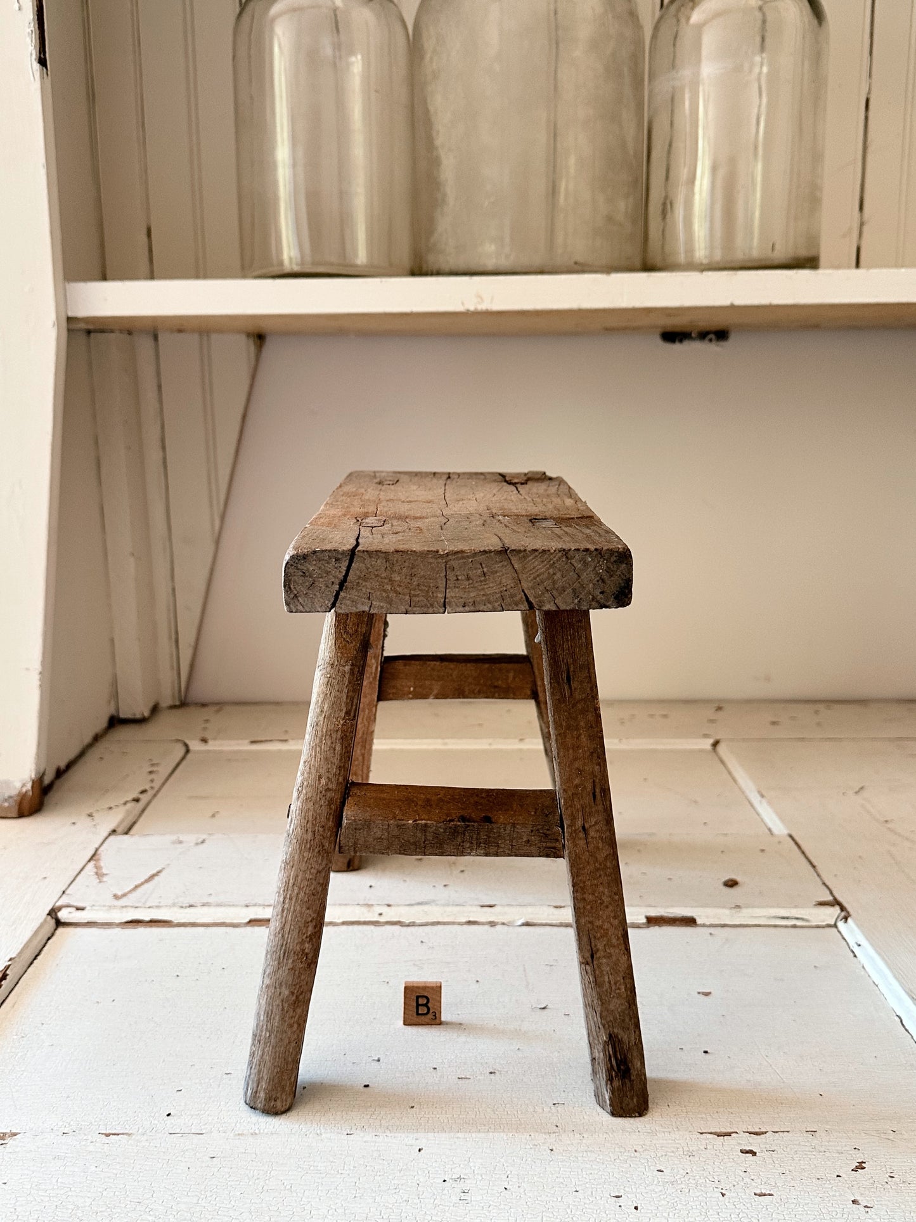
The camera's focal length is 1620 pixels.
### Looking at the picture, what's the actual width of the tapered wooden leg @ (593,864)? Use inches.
0.9

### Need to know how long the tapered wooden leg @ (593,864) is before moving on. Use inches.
9.1

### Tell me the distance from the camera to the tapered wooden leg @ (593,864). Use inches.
28.9

